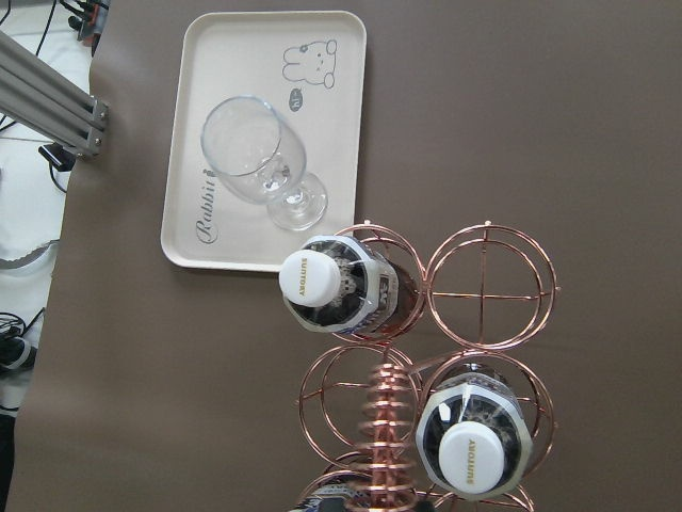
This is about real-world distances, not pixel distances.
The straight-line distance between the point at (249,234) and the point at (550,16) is 41.2 cm.
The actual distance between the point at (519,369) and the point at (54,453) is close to 54.3 cm.
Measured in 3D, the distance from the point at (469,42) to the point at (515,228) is 21.6 cm.
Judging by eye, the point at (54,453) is 58.7 cm from the camera.
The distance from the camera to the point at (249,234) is 57.1 cm.
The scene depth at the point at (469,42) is 55.5 cm.
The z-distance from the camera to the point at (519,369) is 51.7 cm.
